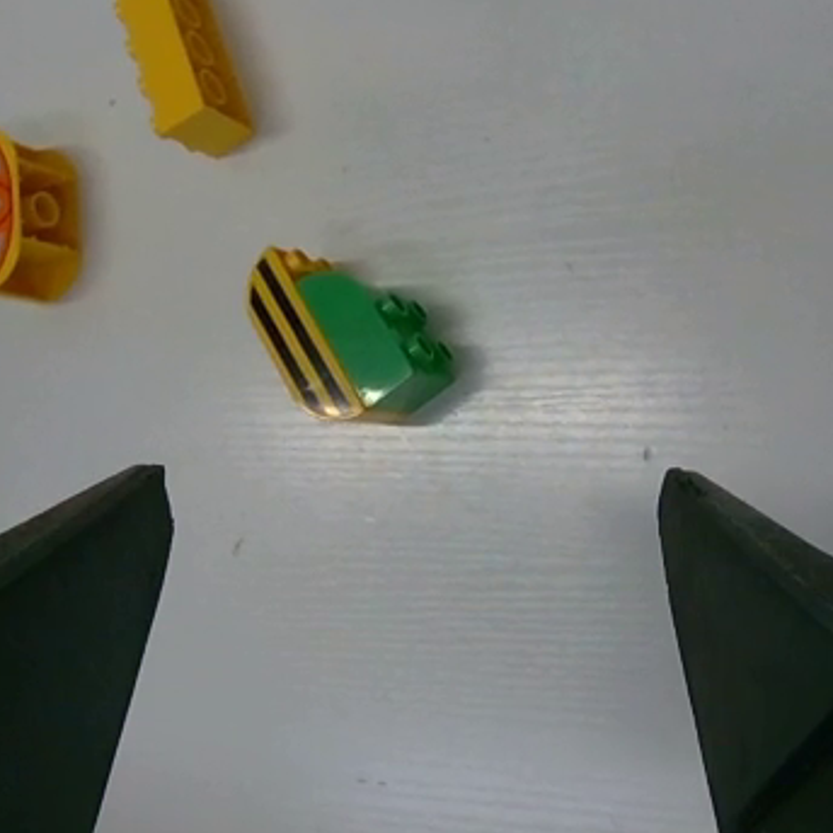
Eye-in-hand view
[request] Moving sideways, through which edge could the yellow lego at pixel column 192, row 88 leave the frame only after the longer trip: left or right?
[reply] right
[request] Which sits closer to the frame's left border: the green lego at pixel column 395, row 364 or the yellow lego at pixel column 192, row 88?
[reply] the yellow lego
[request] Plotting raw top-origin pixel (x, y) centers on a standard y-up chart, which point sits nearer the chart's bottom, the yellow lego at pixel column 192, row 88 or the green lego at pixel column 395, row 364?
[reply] the yellow lego
